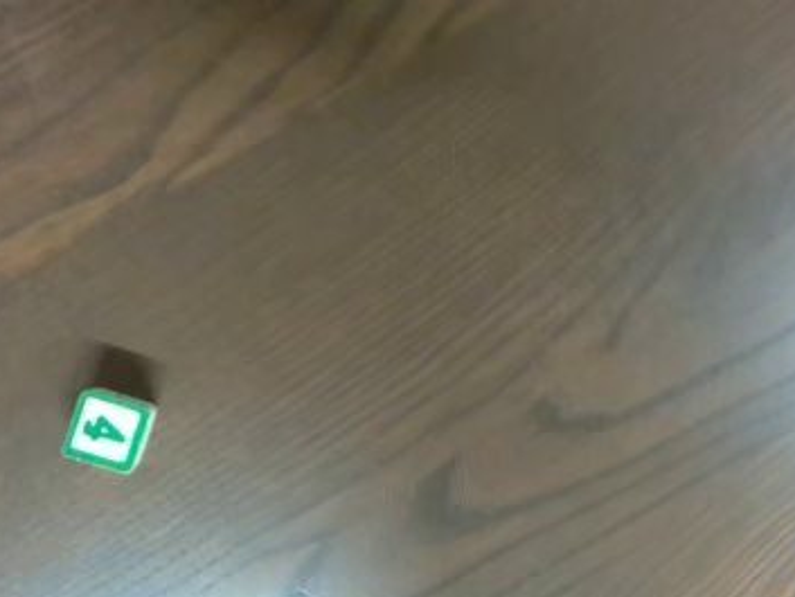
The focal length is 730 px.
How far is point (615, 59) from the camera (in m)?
0.378
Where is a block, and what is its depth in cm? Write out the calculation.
Pixel: (109, 429)
Edges: (98, 467), (120, 394)
Apparent size = √((120 − 98)² + (467 − 394)²) = 76 px
True size ≈ 3.2 cm
Depth = focal length × true size / apparent size = 730 × 3.2 / 76 = 30.7 cm
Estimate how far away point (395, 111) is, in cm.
35.6
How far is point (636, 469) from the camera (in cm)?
39.0
